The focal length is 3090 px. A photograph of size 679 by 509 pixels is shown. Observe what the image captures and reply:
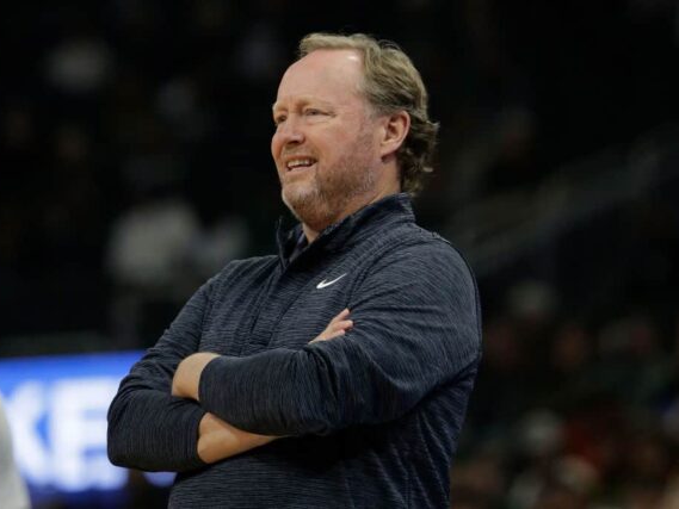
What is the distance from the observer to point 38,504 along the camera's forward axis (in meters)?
21.6

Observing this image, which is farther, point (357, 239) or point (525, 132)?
point (525, 132)

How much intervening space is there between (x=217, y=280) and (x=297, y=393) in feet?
5.21

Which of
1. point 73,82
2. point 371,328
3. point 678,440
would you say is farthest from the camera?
point 73,82

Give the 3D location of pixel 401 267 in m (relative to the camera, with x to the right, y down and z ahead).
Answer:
(0.14, 0.03, 6.78)

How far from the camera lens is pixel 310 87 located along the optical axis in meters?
7.25

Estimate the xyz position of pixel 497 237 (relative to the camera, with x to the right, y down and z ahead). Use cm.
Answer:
(123, -13, 2408)

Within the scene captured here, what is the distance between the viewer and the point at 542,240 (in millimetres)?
23513

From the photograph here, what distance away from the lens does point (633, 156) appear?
2512 centimetres

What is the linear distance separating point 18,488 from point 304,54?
2510 millimetres

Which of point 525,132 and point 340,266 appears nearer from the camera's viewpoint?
point 340,266

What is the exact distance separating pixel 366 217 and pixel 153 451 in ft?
2.61

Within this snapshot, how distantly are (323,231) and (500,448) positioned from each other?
12371 mm

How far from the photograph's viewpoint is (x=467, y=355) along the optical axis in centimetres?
678

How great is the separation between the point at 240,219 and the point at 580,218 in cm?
323

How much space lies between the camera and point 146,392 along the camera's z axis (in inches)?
280

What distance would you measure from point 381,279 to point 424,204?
19167 millimetres

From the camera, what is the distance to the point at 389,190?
746 cm

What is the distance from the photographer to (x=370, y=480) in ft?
21.5

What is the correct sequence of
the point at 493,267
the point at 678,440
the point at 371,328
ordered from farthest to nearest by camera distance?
the point at 493,267
the point at 678,440
the point at 371,328

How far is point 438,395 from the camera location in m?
6.77

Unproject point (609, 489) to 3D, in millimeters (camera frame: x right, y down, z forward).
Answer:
(1468, 1280, 16794)

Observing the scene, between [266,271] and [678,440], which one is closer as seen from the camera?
[266,271]
